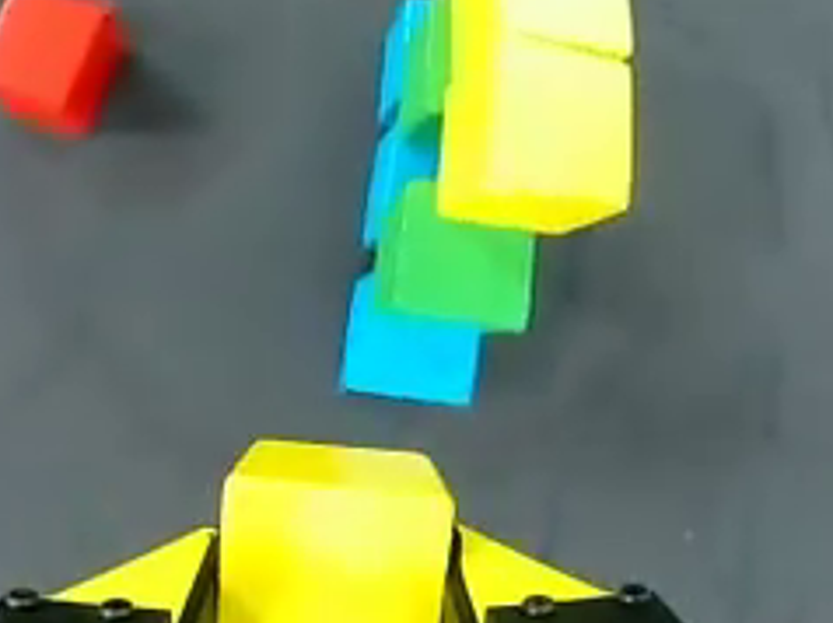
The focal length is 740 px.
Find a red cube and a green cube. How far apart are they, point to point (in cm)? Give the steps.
Red cube: at (57, 47), depth ≈ 17.7 cm
Green cube: at (467, 274), depth ≈ 15.4 cm
Difference across the image ≈ 11.7 cm
Depth difference = 17.7 − 15.4 = 2.3 cm
Distance = √(difference across the image² + depth difference²) = √(11.7² + 2.3²) = 11.9 cm
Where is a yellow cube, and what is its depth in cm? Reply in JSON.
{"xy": [327, 530], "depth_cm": 9.7}
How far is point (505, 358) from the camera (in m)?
0.214
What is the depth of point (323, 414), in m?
0.205
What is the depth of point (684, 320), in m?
0.224
